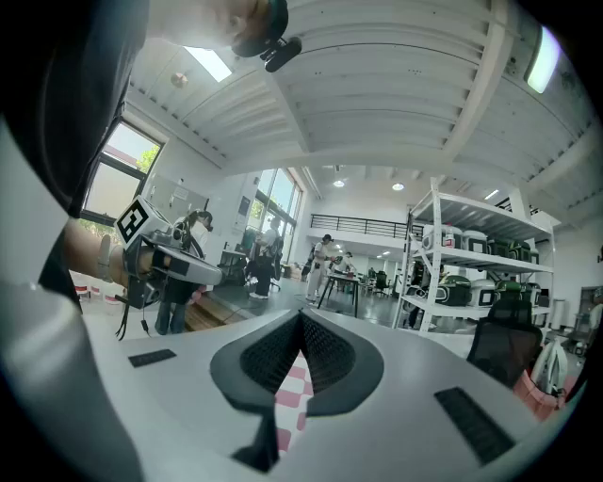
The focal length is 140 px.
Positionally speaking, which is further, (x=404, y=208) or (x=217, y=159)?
(x=404, y=208)

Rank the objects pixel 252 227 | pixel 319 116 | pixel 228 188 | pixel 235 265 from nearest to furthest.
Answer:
1. pixel 319 116
2. pixel 228 188
3. pixel 235 265
4. pixel 252 227

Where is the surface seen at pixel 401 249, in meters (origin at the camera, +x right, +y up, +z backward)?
(4.660, -0.441, -5.752)

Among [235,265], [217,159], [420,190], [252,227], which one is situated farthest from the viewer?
[420,190]

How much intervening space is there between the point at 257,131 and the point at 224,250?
2.420 meters

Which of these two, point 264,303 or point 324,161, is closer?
point 324,161

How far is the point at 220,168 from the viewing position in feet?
8.652

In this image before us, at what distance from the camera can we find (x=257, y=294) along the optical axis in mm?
2877

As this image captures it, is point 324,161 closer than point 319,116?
No

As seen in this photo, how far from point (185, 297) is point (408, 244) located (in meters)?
1.749

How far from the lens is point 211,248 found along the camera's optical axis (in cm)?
228.6

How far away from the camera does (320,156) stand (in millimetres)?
1854

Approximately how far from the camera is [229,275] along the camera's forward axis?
323.2 centimetres

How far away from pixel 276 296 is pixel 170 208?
2.692m

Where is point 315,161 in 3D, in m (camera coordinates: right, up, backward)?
(0.217, 1.202, -1.990)

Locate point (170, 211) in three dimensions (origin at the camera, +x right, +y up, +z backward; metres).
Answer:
(-1.859, 0.415, -1.578)

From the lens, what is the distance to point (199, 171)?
2.228 metres

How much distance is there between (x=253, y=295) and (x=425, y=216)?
10.323 feet

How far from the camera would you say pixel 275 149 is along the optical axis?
214.7 centimetres

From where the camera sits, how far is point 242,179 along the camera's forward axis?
3.280 m

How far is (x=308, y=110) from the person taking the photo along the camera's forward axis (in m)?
1.375

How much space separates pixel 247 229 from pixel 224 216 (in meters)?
0.931

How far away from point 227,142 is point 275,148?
3.119 ft
